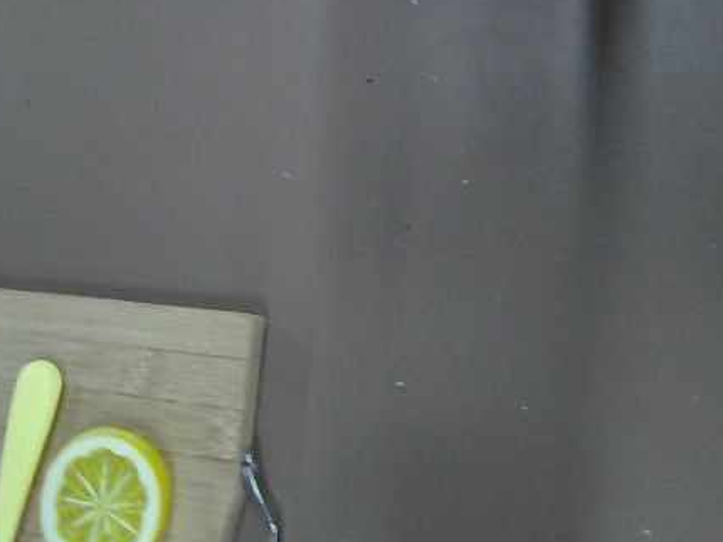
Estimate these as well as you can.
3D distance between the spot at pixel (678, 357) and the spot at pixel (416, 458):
12 cm.
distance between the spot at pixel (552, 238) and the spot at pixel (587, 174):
3 cm.
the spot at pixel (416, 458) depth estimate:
34 cm.
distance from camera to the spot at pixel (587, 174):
34 cm.
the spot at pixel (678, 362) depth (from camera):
32 cm.
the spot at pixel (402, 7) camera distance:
37 cm.
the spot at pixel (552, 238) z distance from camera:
34 cm.
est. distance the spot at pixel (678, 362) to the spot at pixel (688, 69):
13 cm.
